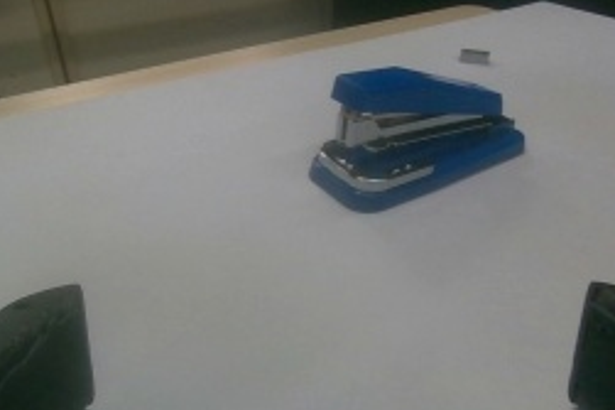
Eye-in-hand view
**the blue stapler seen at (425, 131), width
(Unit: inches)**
Something like 2.7 in.

